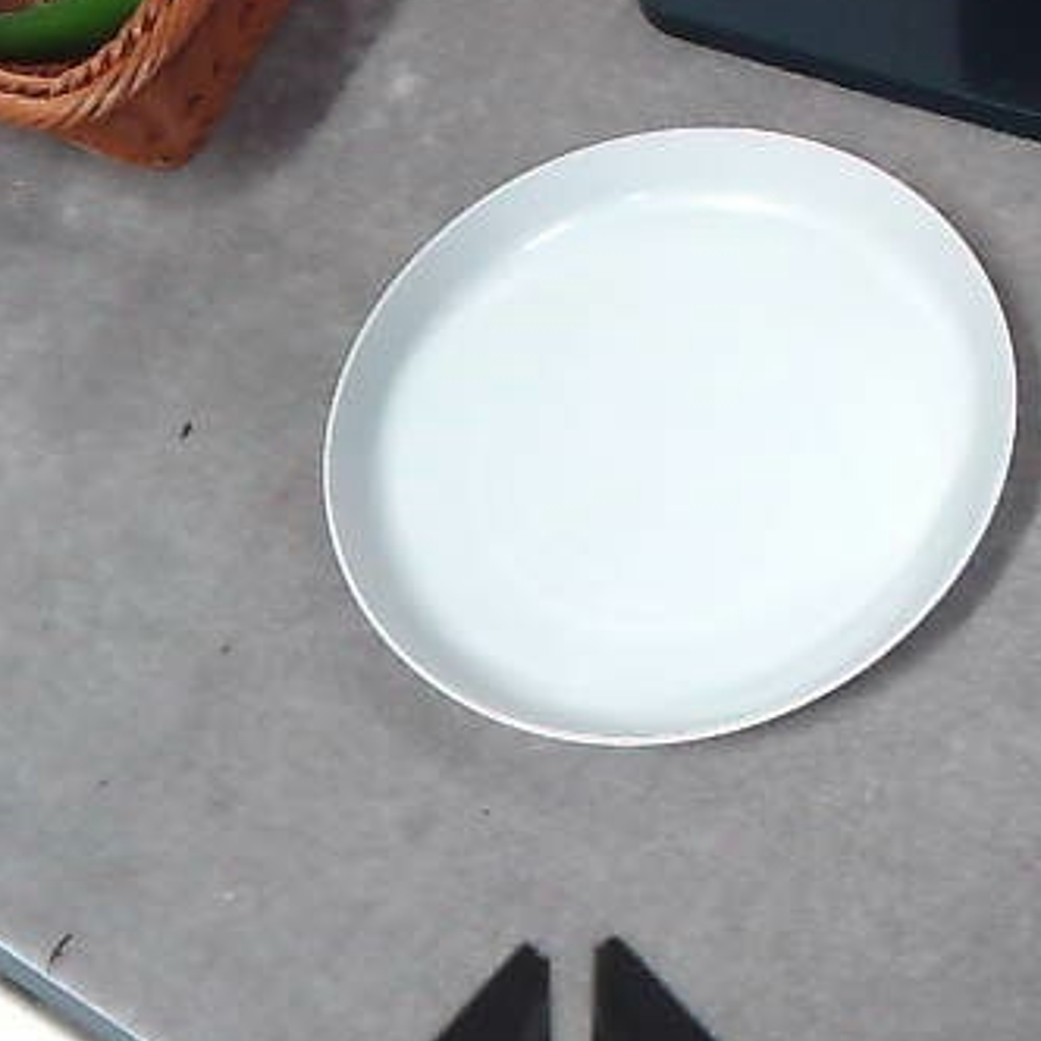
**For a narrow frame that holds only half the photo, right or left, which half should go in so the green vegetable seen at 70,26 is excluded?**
right

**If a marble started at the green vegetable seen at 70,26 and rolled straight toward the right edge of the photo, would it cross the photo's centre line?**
yes

